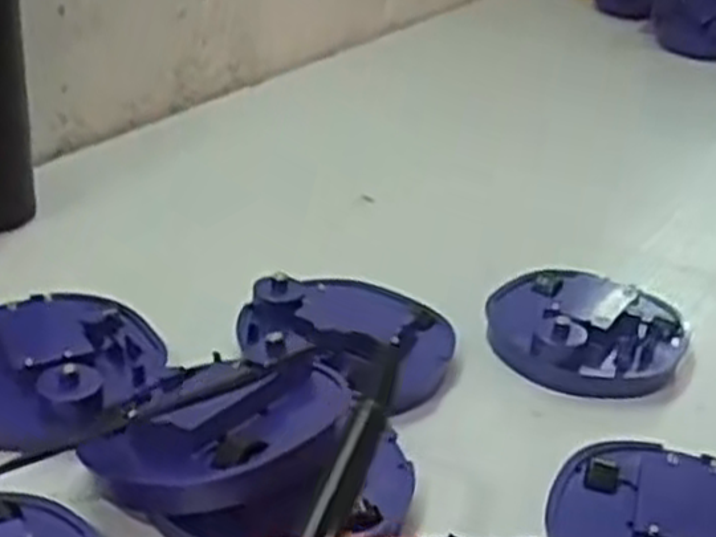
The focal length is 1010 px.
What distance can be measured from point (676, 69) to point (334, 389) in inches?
29.56

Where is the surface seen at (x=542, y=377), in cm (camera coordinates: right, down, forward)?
(9.5, 5.6, 51.3)

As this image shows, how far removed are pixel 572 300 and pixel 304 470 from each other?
21.7 cm

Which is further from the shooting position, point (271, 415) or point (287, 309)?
point (287, 309)

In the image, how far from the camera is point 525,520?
43.2cm

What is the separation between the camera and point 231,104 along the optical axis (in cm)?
82.3

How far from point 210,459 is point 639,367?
0.252m

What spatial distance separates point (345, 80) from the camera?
2.681 ft

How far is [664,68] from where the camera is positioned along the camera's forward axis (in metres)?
1.068

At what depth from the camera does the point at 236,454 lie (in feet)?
1.252

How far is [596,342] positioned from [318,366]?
15.8cm

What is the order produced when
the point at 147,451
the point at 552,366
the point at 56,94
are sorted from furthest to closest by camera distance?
the point at 56,94, the point at 552,366, the point at 147,451

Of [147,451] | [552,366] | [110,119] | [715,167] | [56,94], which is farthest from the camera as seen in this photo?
[715,167]

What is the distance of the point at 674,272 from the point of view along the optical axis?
26.52 inches

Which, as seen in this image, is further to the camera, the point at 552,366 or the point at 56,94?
the point at 56,94

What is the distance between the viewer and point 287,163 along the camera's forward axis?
88.8cm

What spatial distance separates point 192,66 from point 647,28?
0.601m

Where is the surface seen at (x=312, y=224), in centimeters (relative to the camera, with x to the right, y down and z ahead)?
(-4.2, -4.0, 93.1)

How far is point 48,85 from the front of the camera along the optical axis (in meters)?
0.700

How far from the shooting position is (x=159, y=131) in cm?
81.7

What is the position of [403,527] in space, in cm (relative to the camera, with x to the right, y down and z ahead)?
(1.9, 11.0, 42.3)

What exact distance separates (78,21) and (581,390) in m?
0.436

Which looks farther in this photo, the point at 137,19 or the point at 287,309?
the point at 137,19
